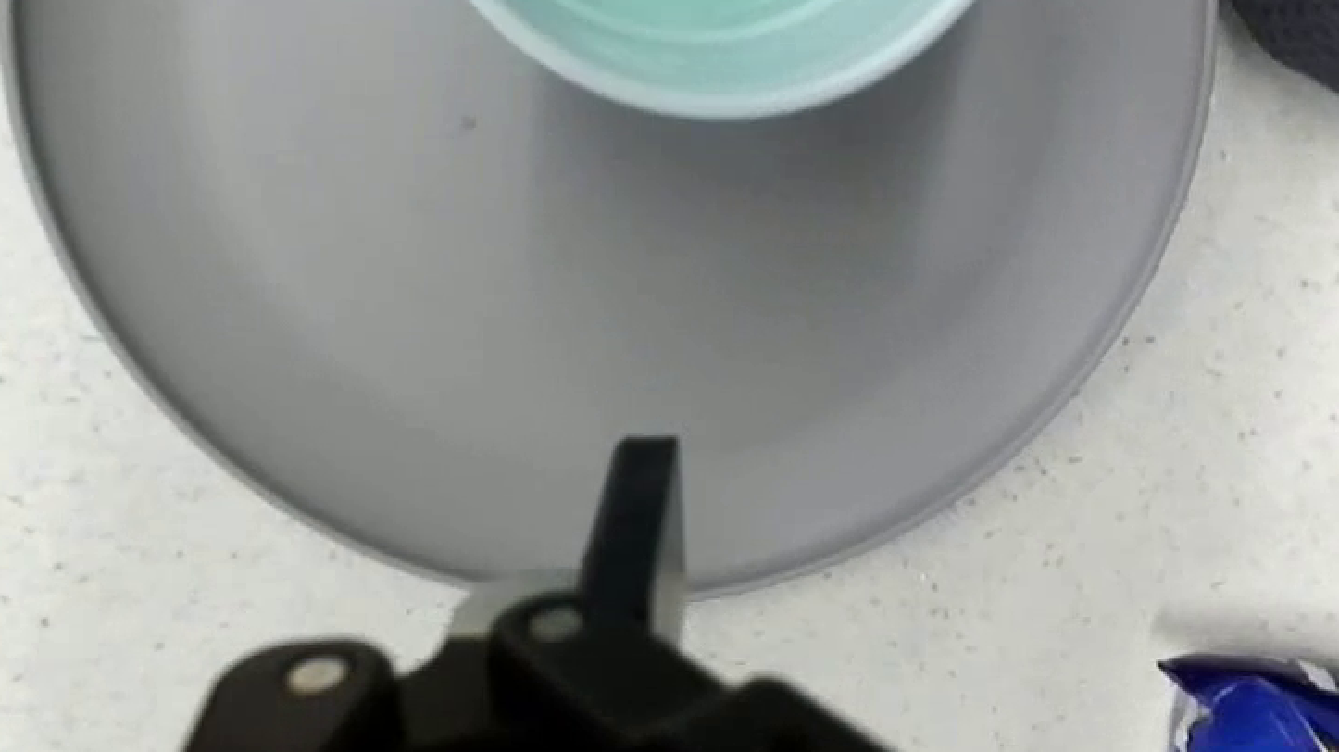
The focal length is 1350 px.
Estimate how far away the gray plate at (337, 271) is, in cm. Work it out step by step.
True span ≈ 26.5 cm
Edge pixels: (23, 134), (1199, 134)
Span in pixels = 1199 − 23 = 1176 px
Distance = focal length × true span / span in pixels = 1350 × 26.5 / 1176 = 30.4 cm
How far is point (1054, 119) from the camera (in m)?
0.333
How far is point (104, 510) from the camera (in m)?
0.328
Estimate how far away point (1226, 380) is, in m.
0.379
